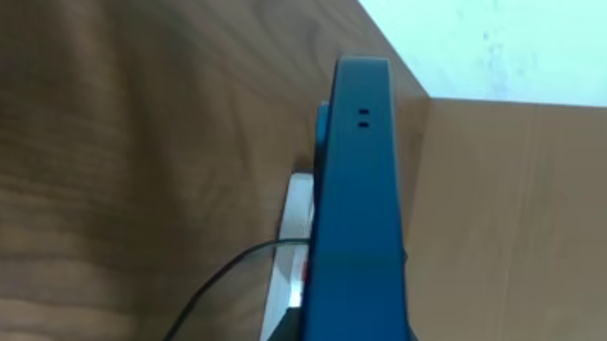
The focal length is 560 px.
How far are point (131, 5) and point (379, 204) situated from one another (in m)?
0.283

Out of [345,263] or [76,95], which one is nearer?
[345,263]

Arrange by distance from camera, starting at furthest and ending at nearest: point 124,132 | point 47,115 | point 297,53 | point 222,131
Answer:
point 297,53
point 222,131
point 124,132
point 47,115

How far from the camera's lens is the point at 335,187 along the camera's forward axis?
94mm

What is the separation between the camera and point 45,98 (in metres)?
0.289

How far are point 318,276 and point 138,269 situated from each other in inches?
12.17

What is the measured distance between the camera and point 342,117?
11.0 cm

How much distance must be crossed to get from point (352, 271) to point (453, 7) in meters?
0.576

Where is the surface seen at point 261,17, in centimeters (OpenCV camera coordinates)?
(-3.4, -12.6, 45.7)

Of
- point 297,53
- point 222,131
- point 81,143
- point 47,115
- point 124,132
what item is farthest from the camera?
point 297,53

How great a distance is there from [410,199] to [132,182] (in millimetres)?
635

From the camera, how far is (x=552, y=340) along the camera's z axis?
0.792 metres

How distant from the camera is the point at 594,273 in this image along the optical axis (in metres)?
0.779

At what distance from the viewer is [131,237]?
0.358 m

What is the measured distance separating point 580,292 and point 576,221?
102 mm

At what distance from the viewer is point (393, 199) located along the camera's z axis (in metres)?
0.092

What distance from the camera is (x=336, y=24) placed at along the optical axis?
591 mm

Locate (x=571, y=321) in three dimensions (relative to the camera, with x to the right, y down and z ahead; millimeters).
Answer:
(388, 218, 784)

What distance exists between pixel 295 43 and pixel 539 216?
51.9 centimetres

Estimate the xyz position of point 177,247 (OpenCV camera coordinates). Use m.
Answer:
(-0.087, 0.053, 0.401)

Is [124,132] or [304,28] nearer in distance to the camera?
[124,132]

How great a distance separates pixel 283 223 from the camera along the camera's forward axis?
1.730ft

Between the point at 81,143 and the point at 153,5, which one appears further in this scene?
the point at 153,5
